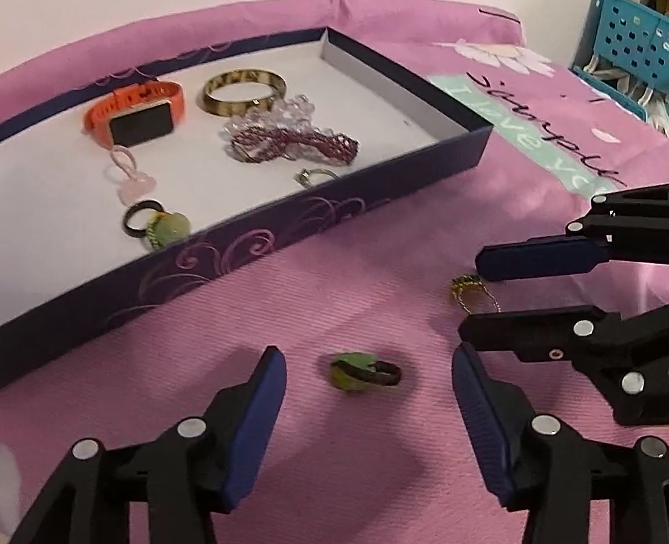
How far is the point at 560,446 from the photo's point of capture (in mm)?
64

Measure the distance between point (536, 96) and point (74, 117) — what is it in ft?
1.335

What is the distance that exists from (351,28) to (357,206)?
0.297m

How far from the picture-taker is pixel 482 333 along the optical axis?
134 mm

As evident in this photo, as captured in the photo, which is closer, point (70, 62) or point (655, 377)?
point (655, 377)

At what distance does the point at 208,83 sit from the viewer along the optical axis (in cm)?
24.4

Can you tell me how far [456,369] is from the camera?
0.115 m

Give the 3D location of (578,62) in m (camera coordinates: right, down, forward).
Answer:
(0.577, -0.503, 0.677)

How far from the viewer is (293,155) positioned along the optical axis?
207mm

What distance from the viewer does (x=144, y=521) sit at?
0.313 feet

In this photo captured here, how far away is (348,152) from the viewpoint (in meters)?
0.206

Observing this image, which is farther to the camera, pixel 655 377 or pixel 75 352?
pixel 75 352

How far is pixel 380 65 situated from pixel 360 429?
0.821ft

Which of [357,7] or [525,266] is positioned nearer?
[525,266]

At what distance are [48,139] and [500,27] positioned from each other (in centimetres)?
60.0

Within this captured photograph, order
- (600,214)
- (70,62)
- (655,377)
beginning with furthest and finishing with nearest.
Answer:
(70,62) → (600,214) → (655,377)

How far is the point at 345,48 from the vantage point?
0.920ft

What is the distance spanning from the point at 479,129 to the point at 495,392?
0.161 metres

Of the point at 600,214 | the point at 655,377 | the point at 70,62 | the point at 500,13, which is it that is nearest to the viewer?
the point at 655,377

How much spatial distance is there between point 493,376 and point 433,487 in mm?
52

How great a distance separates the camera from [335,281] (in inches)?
6.40

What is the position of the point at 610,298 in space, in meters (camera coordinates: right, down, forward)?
(0.147, 0.016, 0.166)

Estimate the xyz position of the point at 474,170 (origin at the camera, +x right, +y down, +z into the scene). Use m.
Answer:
(0.087, -0.064, 0.222)
